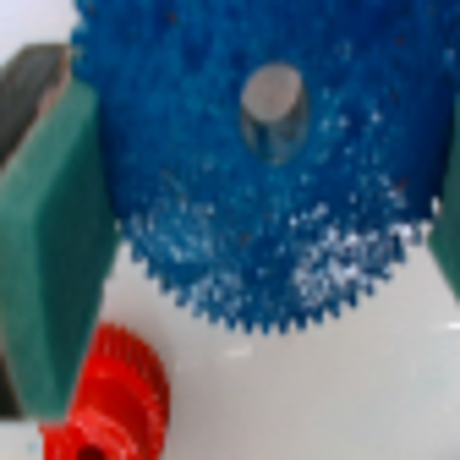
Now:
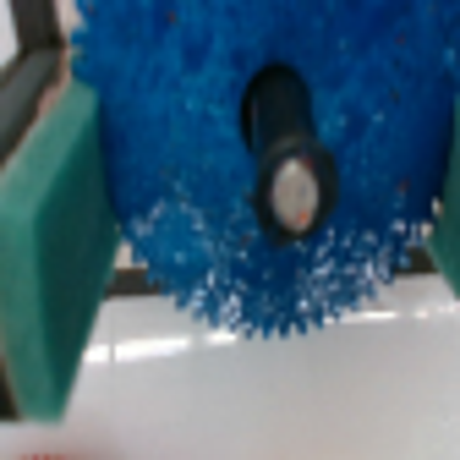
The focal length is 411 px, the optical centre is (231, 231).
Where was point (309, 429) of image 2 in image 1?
[315, 449]
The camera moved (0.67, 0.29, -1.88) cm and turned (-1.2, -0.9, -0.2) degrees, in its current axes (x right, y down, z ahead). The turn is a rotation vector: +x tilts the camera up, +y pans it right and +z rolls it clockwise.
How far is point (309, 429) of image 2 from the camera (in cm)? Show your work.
Match in image 1: (315, 449)
Lens distortion: too large to triangulate
Estimated depth ≈ 37.2 cm
